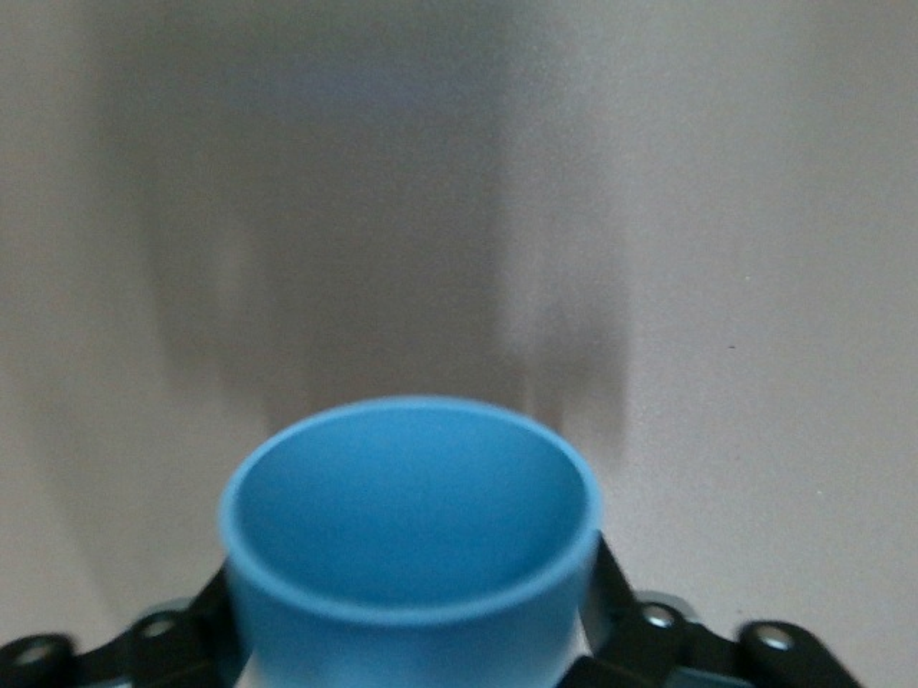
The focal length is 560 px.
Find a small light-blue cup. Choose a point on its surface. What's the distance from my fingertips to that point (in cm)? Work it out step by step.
Where the fingertips would meet: pixel (426, 548), depth ≈ 16.4 cm
Small light-blue cup: pixel (412, 536), depth ≈ 15.3 cm
Forward = object depth − fingertip depth = 15.3 − 16.4 = -1.1 cm
Right of the fingertips ≈ -0.3 cm
Down from the fingertips ≈ -0.7 cm
Straight-line distance = √(forward² + right² + down²) = √((-1.1)² + (-0.3)² + (-0.7)²) = 1.3 cm
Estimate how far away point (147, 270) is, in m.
0.171
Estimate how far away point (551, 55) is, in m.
0.158
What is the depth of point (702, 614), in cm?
17.9
